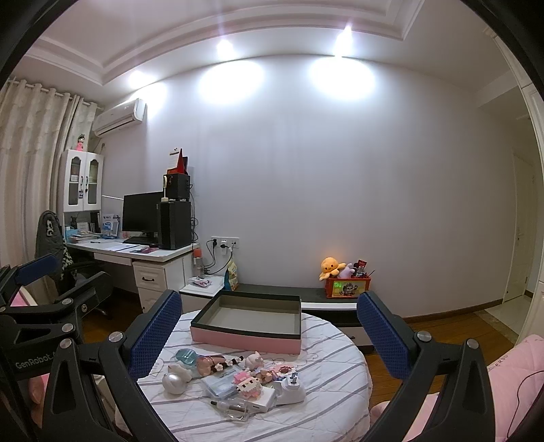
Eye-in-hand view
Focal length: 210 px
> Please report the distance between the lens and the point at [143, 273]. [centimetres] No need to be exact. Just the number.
124
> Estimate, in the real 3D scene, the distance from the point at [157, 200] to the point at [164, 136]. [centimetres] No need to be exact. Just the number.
67
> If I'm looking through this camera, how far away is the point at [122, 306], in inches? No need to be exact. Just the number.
68
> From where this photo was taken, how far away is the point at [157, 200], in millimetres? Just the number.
1590
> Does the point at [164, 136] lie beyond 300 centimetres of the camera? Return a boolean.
false
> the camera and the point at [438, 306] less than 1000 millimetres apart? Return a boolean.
false
